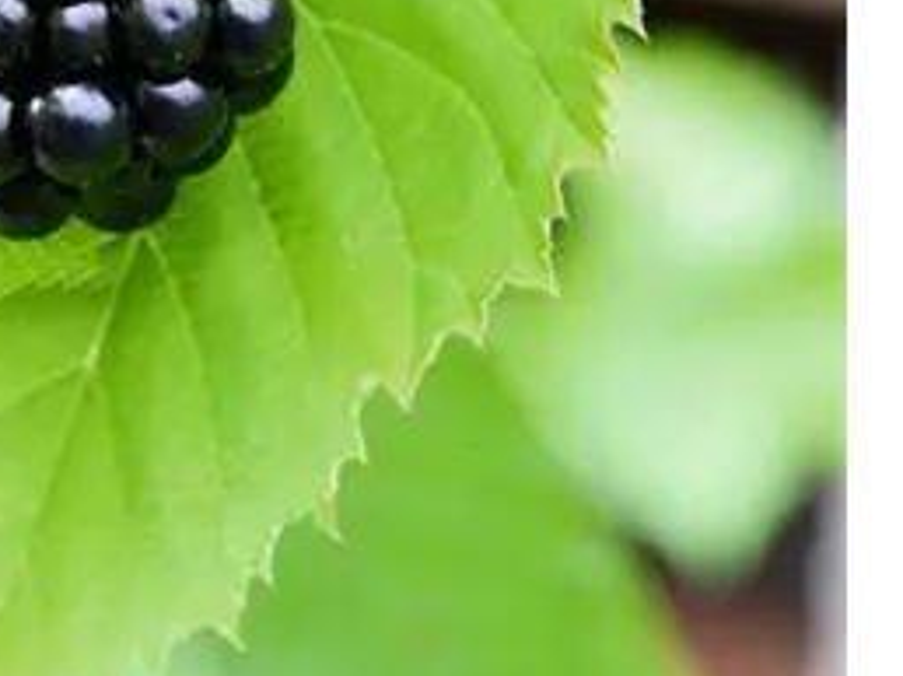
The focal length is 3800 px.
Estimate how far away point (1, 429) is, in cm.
18.4
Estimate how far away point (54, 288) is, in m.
0.185
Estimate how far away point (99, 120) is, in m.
0.166
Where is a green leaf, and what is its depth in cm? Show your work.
Location: (694, 313)
Opposite edges: (673, 558), (722, 54)
Size in the image = √((722 − 673)² + (558 − 54)²) = 506 px
Real size ≈ 4.8 cm
Depth = focal length × real size / size in the image = 3800 × 4.8 / 506 = 36.0 cm
